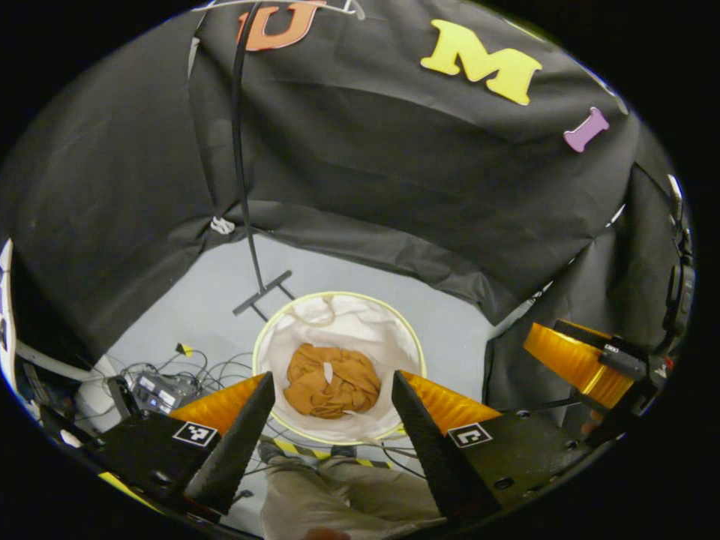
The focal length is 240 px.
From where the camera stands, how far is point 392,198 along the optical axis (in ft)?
2.676

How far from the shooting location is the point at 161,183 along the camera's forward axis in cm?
62.6

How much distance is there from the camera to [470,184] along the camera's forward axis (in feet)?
2.236

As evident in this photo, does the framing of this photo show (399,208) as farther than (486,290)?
No

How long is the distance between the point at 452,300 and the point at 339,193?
76.0 cm

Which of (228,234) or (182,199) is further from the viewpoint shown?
(228,234)

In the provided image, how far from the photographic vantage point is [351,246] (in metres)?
1.035

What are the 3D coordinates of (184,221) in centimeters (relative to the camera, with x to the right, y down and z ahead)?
(-78.1, -25.6, 85.0)

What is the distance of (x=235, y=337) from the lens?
2.737 ft

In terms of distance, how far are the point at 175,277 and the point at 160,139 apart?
2.457 ft

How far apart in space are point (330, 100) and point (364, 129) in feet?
0.487

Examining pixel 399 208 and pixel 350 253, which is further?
pixel 350 253

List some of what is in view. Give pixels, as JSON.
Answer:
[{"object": "crumpled brown garment", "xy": [331, 380]}, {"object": "person", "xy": [340, 495]}, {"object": "round white laundry hamper", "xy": [280, 337]}]

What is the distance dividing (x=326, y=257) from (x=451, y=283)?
597 mm

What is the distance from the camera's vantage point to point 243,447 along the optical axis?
70 millimetres

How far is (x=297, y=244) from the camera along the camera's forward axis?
1095 millimetres

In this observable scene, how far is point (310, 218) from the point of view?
3.255 feet

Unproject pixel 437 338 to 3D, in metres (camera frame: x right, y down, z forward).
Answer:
(0.349, 0.341, 0.988)
